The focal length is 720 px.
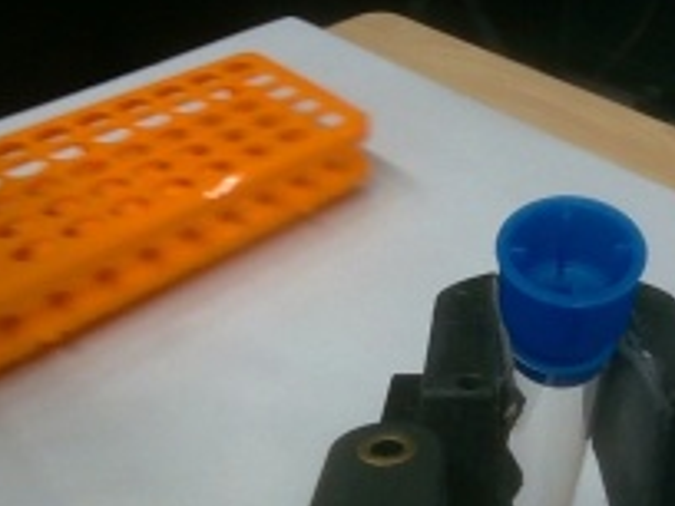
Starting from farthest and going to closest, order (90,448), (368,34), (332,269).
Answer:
(368,34), (332,269), (90,448)

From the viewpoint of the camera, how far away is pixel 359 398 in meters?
0.311

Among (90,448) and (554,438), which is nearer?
(554,438)

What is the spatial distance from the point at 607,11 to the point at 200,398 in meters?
1.430

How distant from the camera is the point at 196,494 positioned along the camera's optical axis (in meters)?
0.286

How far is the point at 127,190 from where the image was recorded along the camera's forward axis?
1.208ft

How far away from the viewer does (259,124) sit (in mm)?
414

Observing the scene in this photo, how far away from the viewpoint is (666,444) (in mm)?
64

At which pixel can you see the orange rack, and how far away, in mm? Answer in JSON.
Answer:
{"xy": [110, 203], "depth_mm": 361}

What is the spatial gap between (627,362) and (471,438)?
0.063 ft

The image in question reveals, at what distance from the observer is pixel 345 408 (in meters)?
0.307

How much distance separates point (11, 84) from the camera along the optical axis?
3.705ft

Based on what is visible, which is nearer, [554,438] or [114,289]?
[554,438]

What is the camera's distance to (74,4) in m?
1.156

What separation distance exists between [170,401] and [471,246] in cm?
16.7

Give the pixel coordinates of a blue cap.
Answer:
(570, 286)

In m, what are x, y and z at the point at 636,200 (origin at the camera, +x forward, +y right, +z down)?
(0.393, 0.172, -0.031)

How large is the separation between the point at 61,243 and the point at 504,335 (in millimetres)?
299

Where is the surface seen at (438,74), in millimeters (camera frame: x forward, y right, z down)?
(580, 82, -142)
